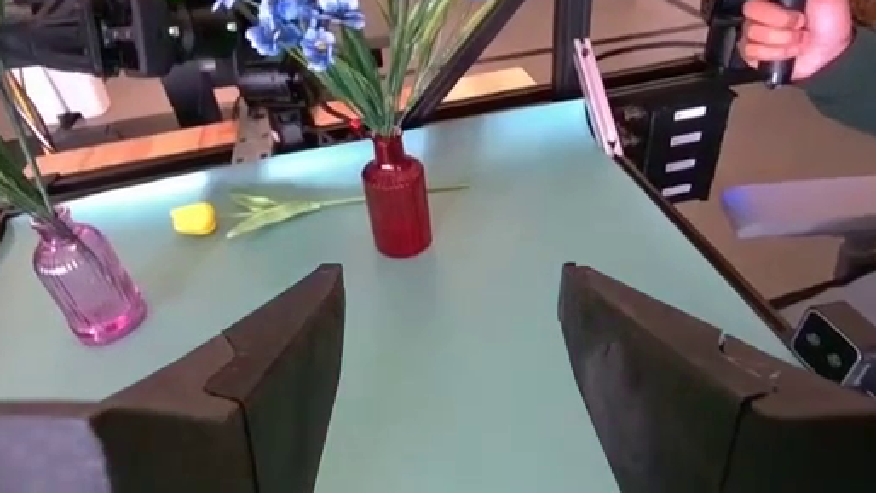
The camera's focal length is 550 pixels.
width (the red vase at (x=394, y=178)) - 5.7 cm.
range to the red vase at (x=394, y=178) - 50.0 cm.
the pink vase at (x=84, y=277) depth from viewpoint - 46.3 cm.
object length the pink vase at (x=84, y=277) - 11.9 cm.
